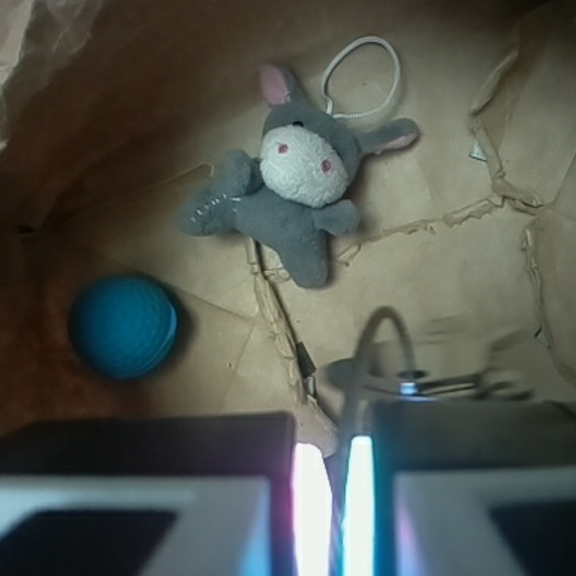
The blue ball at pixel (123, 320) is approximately 0.040 metres in width.
